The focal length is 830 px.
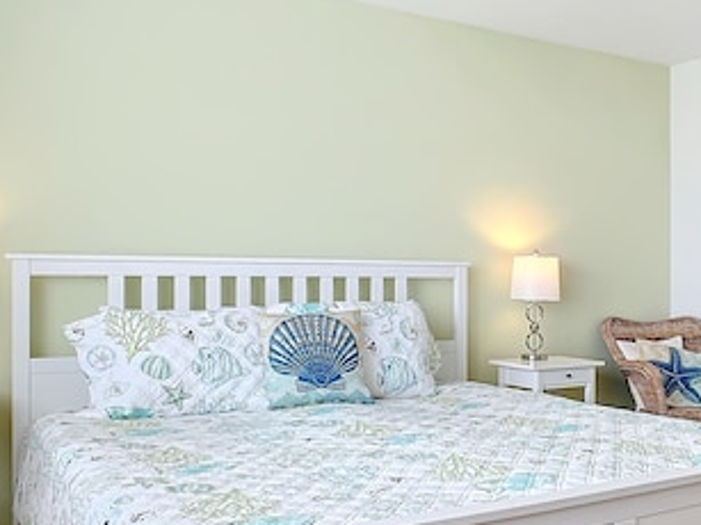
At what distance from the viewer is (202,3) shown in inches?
143

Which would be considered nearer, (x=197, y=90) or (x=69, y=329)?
(x=69, y=329)

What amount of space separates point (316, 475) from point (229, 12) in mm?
2350

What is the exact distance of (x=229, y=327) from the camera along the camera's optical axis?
3112mm

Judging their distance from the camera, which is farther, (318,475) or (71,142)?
(71,142)

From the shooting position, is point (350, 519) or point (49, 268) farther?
point (49, 268)

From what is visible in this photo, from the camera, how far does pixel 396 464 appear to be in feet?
6.89

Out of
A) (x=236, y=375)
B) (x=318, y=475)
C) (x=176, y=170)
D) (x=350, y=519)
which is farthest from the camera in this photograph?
(x=176, y=170)

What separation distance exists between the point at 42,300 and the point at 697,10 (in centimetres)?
321

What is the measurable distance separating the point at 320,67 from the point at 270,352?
1.48 m

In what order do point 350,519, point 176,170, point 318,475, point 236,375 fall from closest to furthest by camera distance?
point 350,519, point 318,475, point 236,375, point 176,170

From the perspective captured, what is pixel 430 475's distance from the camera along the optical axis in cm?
197

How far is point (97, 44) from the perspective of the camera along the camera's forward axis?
3.47m

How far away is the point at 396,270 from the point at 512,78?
1275 mm

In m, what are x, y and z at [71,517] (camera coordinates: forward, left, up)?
(2.07, 0.67, -0.62)

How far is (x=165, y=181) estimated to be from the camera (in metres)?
3.57

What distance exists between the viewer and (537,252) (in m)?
4.42

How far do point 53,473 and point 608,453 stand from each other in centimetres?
156

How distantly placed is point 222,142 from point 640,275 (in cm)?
260

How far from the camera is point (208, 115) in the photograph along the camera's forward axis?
3648 millimetres

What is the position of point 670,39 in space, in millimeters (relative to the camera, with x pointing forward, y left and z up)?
(4381, -1734, 1203)

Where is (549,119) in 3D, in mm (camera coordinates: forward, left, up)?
(4480, -1094, 778)

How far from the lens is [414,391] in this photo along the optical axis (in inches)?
132
